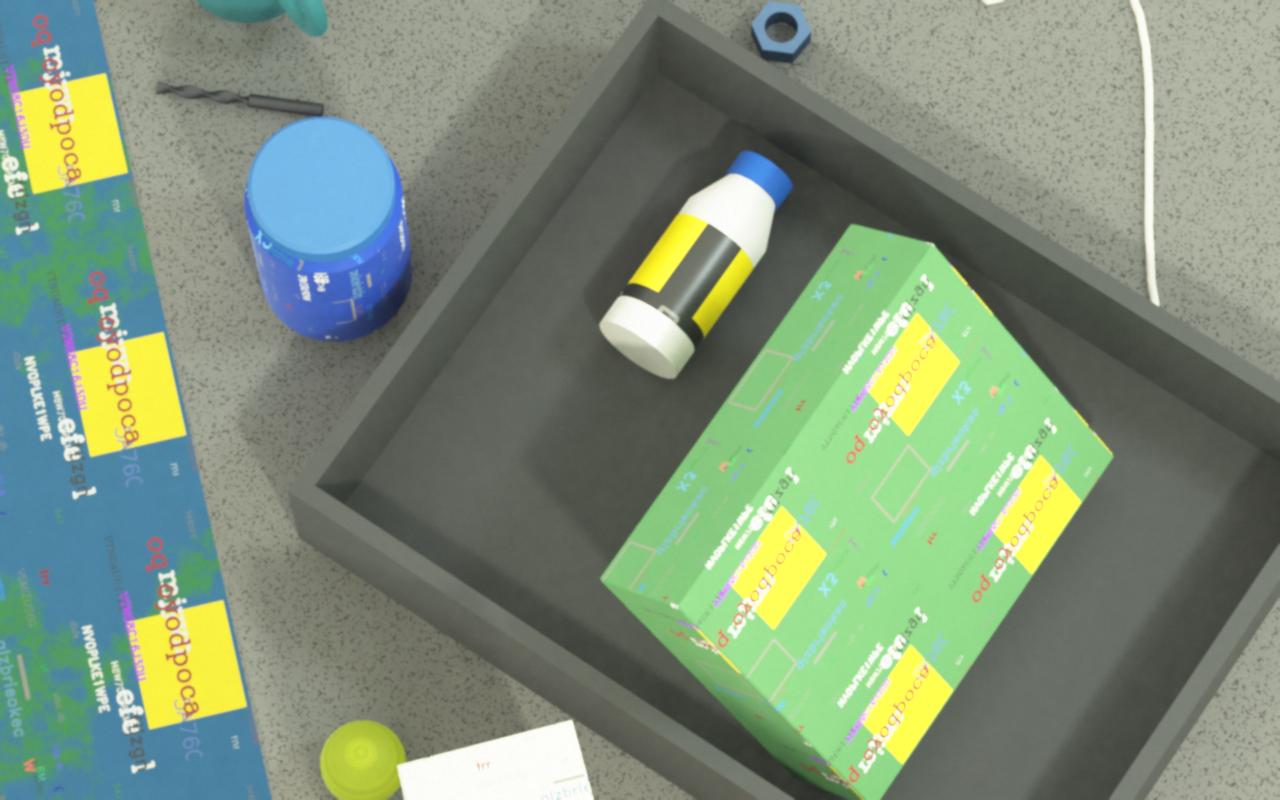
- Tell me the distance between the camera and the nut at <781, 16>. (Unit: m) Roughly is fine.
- 2.5 meters
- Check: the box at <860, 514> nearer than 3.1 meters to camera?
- Yes
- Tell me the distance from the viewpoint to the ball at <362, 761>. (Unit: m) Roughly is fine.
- 2.3 meters
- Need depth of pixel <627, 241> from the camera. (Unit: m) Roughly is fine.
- 2.4 meters
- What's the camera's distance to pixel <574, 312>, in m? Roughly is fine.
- 2.4 meters
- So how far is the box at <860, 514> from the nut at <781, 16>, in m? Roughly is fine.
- 0.3 meters
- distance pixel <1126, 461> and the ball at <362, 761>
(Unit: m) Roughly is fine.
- 0.4 meters
